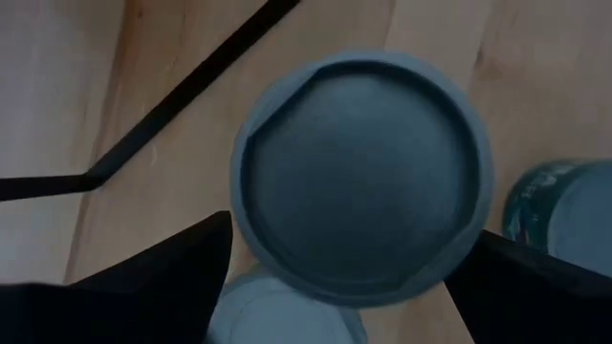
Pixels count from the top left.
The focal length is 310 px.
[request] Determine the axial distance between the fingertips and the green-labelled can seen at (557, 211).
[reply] Around 1.7 cm.
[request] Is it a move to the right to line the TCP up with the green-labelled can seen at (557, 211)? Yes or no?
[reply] Yes.
